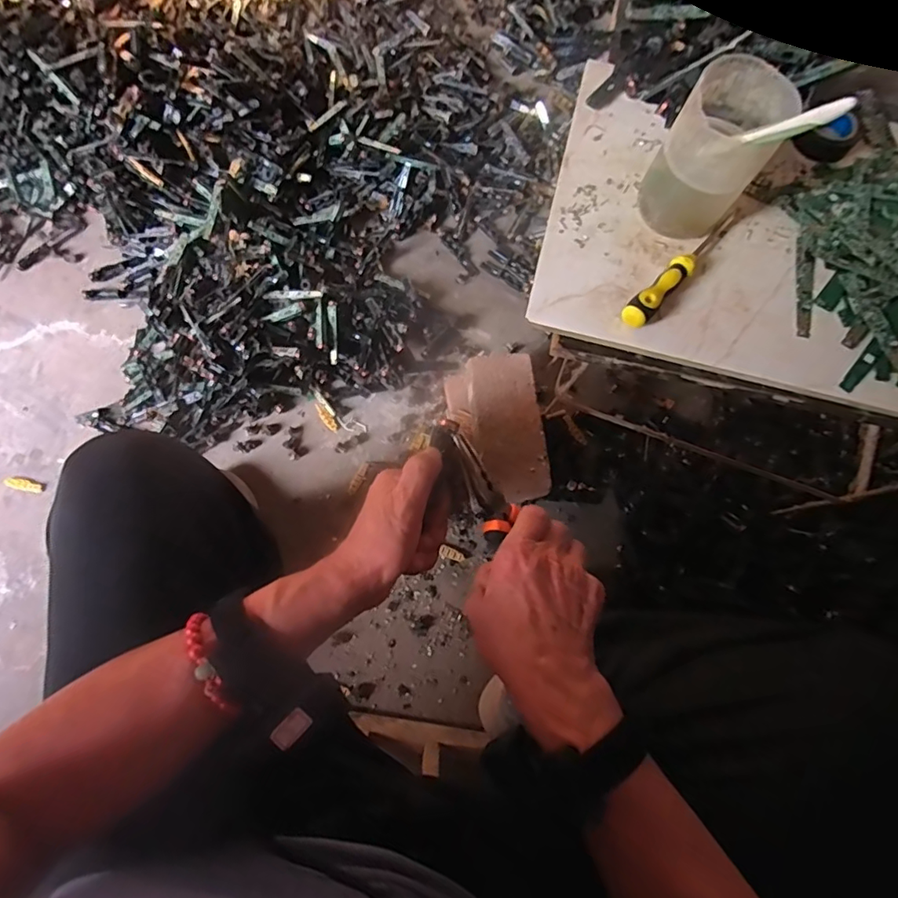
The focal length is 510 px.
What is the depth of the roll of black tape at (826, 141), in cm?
46.7
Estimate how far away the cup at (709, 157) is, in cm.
40.5
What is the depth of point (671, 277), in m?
0.413
